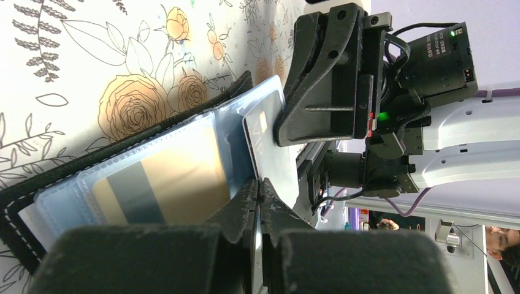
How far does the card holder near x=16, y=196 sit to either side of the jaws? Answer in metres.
Left 0.073 metres.

